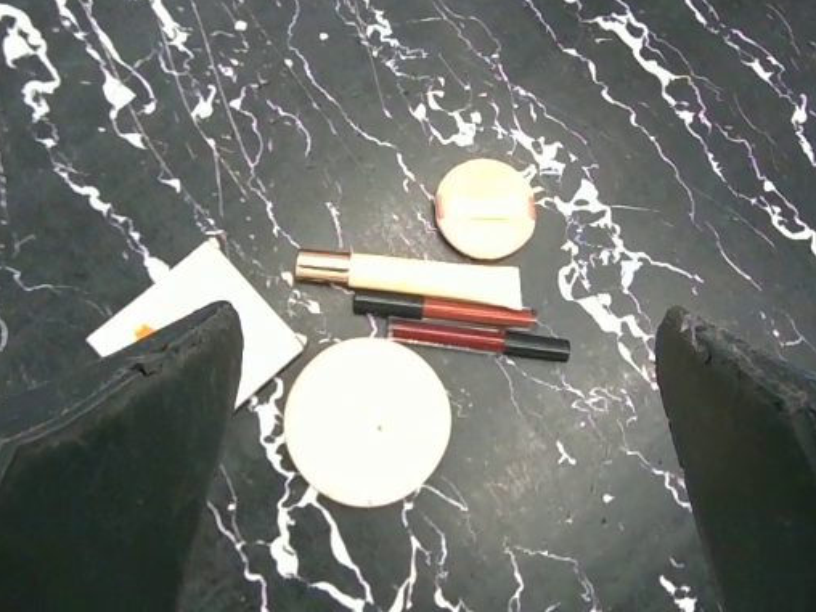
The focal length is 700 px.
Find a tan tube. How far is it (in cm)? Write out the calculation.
Pixel: (359, 270)
Edges: (295, 268), (519, 288)
Size in the image = √((519 − 295)² + (288 − 268)²) = 225 px
True size ≈ 12.6 cm
Distance from the camera = focal length × true size / size in the image = 700 × 12.6 / 225 = 39.2 cm
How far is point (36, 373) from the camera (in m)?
0.359
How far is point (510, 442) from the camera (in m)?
0.390
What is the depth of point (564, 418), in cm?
39.7
